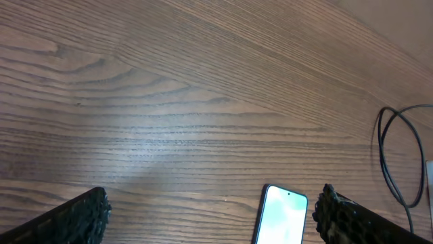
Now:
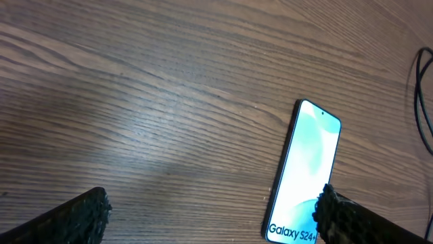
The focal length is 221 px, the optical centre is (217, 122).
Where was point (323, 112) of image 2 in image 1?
[289, 193]
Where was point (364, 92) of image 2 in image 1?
[329, 162]
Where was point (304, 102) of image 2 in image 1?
[270, 187]
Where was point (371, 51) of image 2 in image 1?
[333, 123]
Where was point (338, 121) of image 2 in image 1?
[304, 197]
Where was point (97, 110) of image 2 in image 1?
hidden
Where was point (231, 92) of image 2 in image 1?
[202, 192]
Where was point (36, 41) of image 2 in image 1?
[33, 186]
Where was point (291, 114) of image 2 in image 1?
[259, 199]
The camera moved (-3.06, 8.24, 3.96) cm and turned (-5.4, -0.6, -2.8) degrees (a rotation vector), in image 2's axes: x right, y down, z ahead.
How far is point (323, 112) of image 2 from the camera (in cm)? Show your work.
Same point in image 1: (289, 193)
Lens distortion: small
With the camera's turn undone = (289, 193) rotated by (5.4, 0.6, 2.8) degrees = (287, 174)
Disparity in y = 174 - 112 = 62 px
Pixels from centre = 174 - 122 = 52 px
Depth = (focal length * move down - pixels from centre * move ahead) / disparity = (221 * 8.24 - 52 * 3.96) / 62 = (1821.04 - 205.92) / 62 = 1615.12 / 62 = 26.1 cm
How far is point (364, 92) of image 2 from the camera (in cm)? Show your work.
Same point in image 1: (329, 162)
Lens distortion: small
With the camera's turn undone = (329, 162) rotated by (5.4, 0.6, 2.8) degrees = (329, 146)
Disparity in y = 146 - 92 = 54 px
Pixels from centre = 146 - 122 = 24 px
Depth = (focal length * move down - pixels from centre * move ahead) / disparity = (221 * 8.24 - 24 * 3.96) / 54 = (1821.04 - 95.04) / 54 = 1726 / 54 = 32.0 cm
